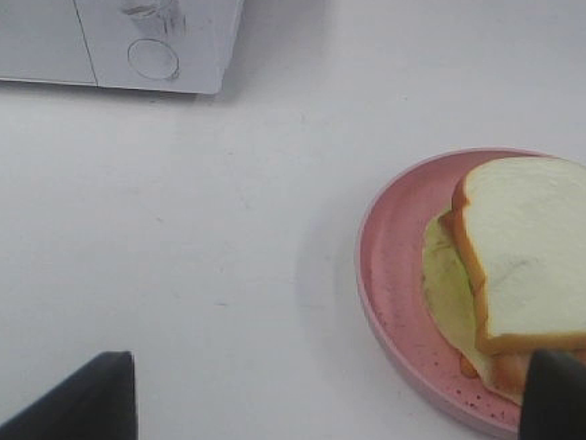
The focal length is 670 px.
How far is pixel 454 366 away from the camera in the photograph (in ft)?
1.262

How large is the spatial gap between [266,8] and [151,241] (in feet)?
0.909

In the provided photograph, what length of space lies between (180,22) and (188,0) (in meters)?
0.018

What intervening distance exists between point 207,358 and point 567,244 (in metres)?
0.221

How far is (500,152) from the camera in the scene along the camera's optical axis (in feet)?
1.525

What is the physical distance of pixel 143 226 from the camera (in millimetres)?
458

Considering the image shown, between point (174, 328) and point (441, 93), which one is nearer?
point (174, 328)

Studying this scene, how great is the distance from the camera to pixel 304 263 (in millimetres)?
439

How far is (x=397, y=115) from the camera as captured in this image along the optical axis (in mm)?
531

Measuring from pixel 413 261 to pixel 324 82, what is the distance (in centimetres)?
19.5

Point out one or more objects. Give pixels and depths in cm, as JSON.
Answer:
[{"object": "round pink plate", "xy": [391, 280], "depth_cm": 42.2}, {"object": "sandwich", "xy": [553, 267], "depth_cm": 37.6}]

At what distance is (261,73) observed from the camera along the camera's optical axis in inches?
22.11

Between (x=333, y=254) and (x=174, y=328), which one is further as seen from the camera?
(x=333, y=254)

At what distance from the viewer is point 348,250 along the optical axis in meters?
0.445

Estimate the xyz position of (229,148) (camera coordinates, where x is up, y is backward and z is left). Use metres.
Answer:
(0.053, -0.505, 0.047)

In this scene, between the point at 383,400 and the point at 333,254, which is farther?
the point at 333,254

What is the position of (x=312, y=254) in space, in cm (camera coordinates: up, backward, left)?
(-2.3, -44.3, -1.3)

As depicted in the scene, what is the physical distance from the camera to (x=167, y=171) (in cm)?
49.0
